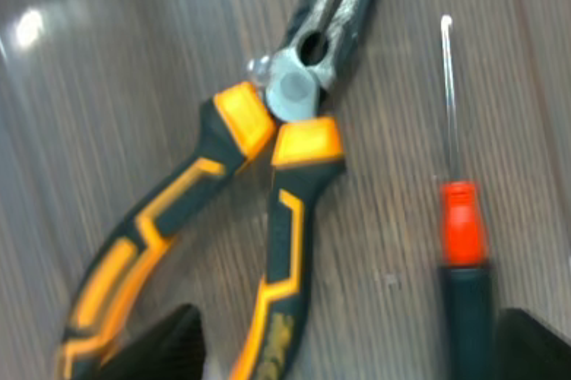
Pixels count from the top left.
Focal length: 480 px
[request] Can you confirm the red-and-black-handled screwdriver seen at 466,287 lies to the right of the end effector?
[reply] Yes
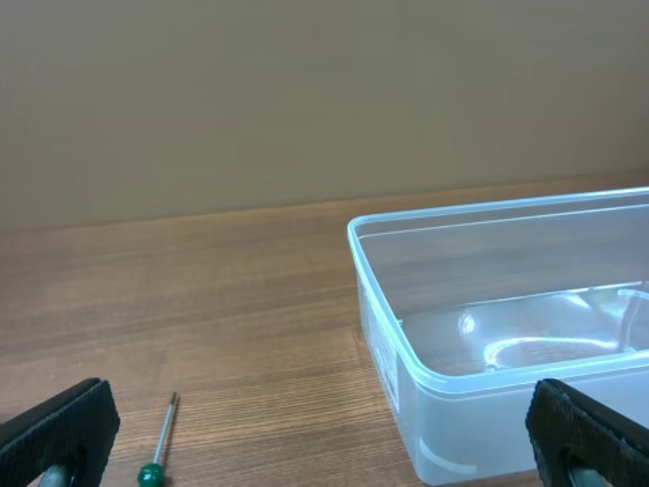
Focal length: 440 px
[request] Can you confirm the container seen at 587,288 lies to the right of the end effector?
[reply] Yes
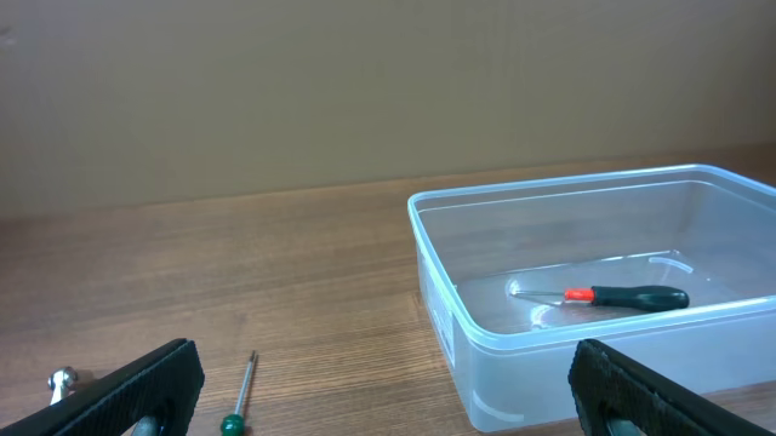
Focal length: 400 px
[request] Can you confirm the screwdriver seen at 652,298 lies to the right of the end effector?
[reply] Yes
